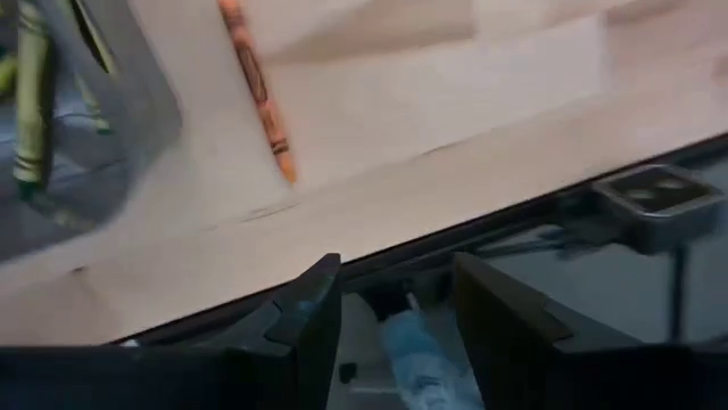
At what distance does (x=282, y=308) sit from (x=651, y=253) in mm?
217

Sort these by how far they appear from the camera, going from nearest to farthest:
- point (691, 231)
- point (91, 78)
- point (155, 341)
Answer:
point (91, 78) < point (691, 231) < point (155, 341)

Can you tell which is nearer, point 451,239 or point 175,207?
point 175,207

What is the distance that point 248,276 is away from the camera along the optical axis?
0.751ft

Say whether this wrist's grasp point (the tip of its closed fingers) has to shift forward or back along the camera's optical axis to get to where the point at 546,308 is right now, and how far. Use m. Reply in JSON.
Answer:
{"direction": "back", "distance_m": 0.039}

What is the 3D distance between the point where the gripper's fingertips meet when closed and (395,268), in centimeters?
13.4

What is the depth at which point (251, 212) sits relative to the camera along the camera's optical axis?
0.699 ft

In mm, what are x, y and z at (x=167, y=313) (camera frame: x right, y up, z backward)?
(-125, -66, -231)

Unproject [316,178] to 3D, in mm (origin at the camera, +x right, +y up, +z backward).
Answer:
(-28, 17, -211)

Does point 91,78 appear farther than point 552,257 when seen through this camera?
No

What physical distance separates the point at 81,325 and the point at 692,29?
0.403 metres

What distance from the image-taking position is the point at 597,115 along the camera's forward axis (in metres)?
0.222

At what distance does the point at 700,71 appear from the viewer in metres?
0.220

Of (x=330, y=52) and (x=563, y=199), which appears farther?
(x=563, y=199)

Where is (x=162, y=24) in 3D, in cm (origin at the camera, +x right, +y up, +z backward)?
(-9.5, 8.6, -17.0)

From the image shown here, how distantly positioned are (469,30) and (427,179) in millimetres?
83

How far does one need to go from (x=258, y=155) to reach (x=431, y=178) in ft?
0.330

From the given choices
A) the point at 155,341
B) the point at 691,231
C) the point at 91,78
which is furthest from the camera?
the point at 155,341

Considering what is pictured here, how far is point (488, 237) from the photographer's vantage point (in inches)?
9.46

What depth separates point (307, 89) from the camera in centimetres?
19.2

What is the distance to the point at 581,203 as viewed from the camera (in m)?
0.232

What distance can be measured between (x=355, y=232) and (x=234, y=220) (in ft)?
0.235

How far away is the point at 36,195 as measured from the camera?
0.188 meters

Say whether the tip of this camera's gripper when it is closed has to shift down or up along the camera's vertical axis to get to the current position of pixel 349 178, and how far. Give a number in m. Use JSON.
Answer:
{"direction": "up", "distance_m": 0.036}

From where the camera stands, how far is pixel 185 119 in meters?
0.188

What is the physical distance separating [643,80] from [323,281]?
239mm

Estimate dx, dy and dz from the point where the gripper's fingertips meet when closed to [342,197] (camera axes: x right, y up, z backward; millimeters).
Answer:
(-24, 25, -109)
